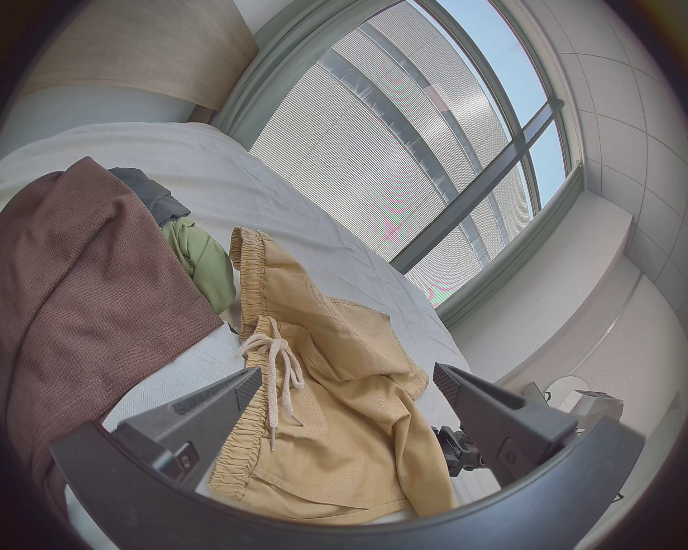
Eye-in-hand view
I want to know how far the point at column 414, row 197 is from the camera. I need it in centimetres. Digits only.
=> 125
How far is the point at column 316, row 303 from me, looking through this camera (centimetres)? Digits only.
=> 20
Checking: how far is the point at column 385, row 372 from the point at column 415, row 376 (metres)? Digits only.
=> 0.21
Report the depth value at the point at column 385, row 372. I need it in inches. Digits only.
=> 9
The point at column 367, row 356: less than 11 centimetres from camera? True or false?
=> false
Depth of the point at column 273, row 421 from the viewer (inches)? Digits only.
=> 5
